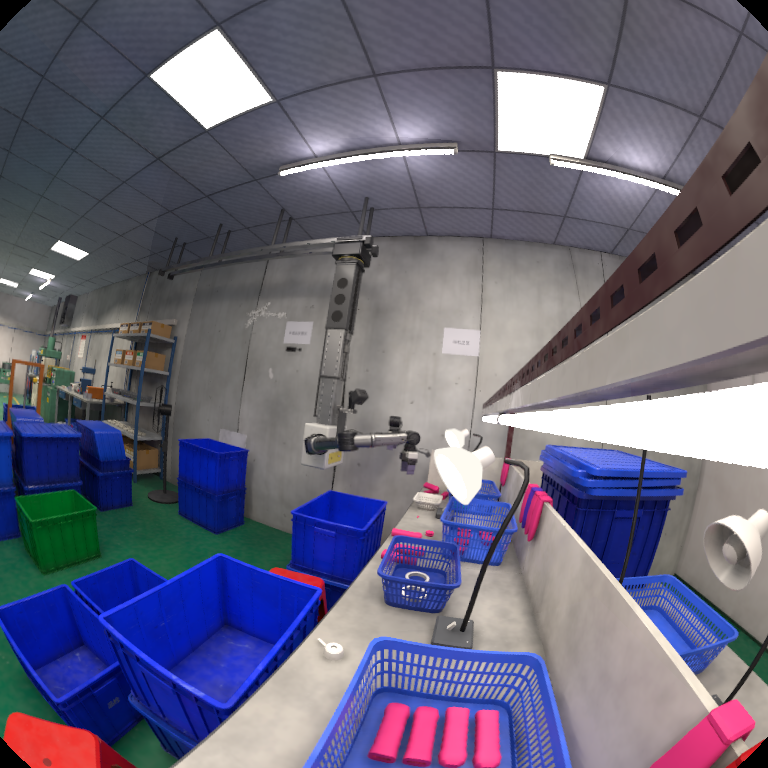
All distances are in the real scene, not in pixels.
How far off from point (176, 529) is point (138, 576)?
1.23 m

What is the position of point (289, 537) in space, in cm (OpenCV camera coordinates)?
(-85.5, 138.8, 252.4)

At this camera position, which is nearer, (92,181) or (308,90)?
(308,90)

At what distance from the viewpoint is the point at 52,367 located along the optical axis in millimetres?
3702

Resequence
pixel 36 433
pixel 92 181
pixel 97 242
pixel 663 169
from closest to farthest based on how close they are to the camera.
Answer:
pixel 663 169 < pixel 36 433 < pixel 92 181 < pixel 97 242

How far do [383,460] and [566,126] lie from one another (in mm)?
2601

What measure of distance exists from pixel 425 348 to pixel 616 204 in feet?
6.14

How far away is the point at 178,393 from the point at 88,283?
4.06 metres

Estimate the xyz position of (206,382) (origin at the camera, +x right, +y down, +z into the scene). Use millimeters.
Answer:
(-1938, -16, 3060)

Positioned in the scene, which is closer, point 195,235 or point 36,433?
point 36,433

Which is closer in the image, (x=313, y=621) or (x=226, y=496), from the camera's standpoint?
(x=313, y=621)

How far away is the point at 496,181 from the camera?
1.69 m

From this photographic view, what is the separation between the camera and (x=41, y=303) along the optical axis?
5217 mm

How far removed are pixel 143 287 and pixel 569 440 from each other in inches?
225.46

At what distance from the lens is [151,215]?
221.0 cm

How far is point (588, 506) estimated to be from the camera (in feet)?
2.64

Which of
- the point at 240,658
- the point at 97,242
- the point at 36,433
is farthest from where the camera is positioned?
the point at 97,242

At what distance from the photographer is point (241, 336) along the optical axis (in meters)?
2.98

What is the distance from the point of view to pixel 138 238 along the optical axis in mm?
2634

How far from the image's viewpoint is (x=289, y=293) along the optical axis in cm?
287.7

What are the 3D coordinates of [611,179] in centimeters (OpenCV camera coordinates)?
(142.9, -128.5, 130.8)

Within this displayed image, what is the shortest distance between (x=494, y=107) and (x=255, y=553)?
10.870 ft

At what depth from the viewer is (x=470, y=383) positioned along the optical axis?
7.698 feet
